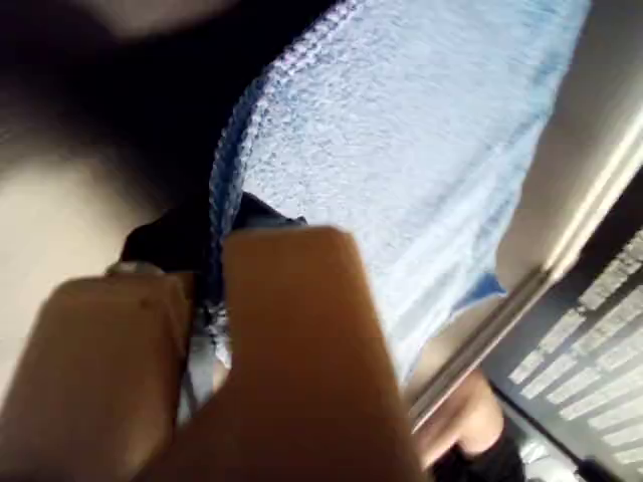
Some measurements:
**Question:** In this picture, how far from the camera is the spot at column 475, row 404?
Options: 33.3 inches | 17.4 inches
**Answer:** 33.3 inches

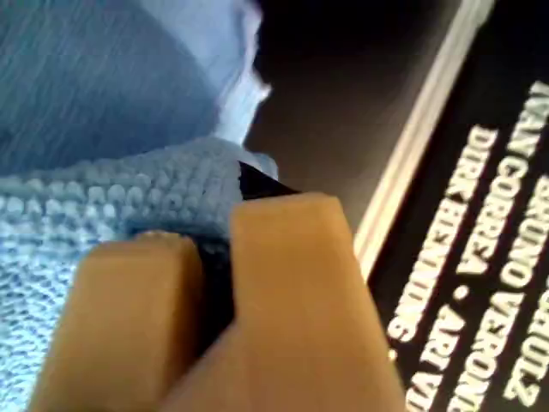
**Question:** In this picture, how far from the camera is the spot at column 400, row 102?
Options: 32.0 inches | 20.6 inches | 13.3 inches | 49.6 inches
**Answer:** 20.6 inches

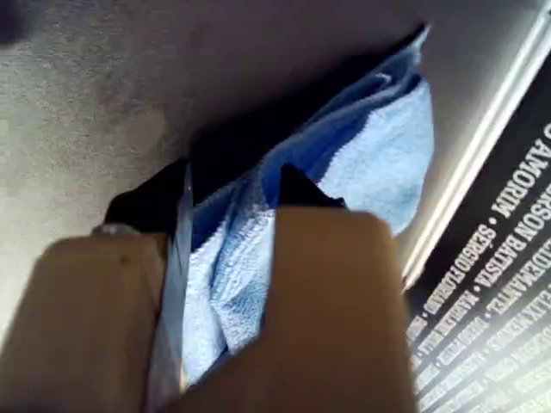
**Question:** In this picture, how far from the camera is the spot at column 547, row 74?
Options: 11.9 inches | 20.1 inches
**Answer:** 20.1 inches

